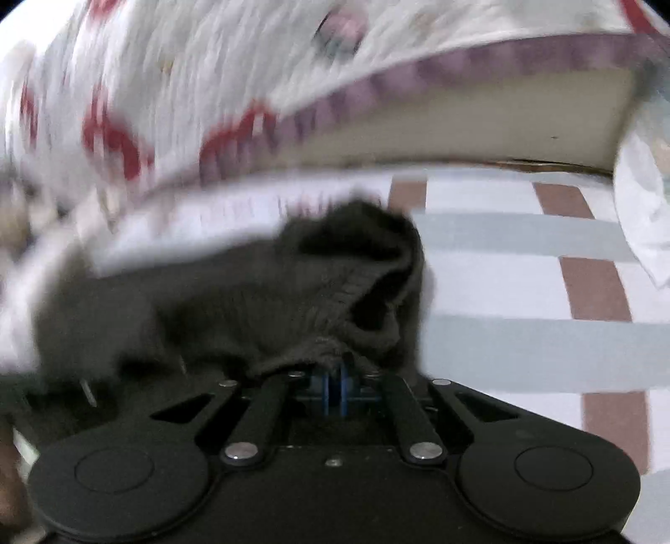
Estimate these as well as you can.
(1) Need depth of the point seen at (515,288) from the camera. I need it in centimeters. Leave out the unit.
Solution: 22.2
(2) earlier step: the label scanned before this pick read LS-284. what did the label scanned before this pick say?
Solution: it said LS-284.
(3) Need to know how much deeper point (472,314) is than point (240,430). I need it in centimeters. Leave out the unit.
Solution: 15.8
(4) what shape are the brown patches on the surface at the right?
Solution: they're roughly rectangular.
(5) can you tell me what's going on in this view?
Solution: a dark, crumpled piece of fabric is lying on a surface patterned with white, grey and brown blocks, right in front of a black gripper. behind it there's a pale quilted cloth with red designs and a purple edge. the left side of the picture is quite blurry.
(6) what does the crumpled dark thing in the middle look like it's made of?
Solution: soft knitted fabric
